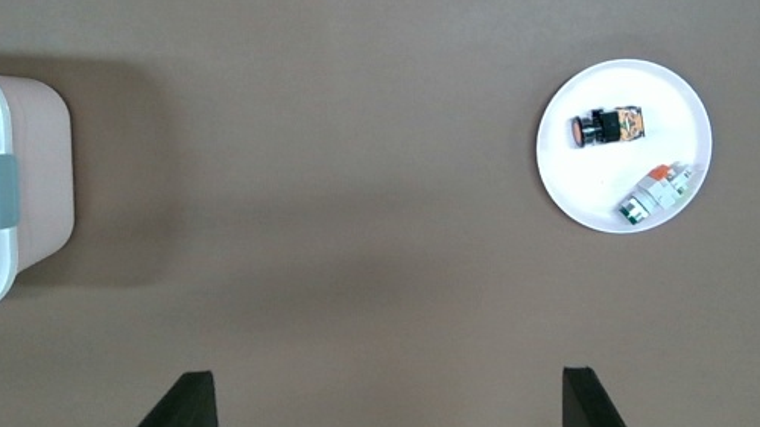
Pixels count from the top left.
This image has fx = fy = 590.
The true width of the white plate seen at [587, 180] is 18.2 centimetres.
